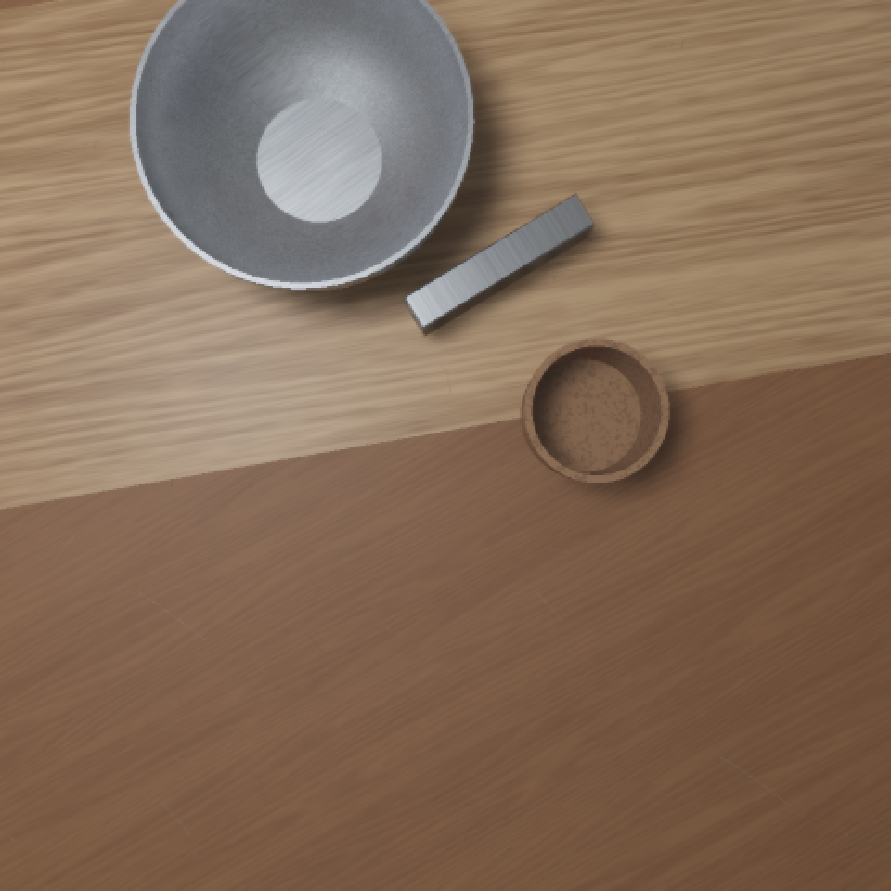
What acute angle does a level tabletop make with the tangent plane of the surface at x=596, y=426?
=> ~0 deg
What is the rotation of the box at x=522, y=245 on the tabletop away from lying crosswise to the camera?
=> ~31 deg
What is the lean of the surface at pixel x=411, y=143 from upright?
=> ~58 deg
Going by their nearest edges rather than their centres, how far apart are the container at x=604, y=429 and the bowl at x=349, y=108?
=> ~0.07 m
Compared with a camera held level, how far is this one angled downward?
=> ~88 deg
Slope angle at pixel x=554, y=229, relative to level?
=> ~0 deg
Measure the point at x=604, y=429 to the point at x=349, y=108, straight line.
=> ~0.20 m
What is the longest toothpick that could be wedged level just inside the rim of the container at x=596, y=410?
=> ~0.06 m
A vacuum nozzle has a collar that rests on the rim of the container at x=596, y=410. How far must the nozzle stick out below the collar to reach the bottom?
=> ~0.03 m
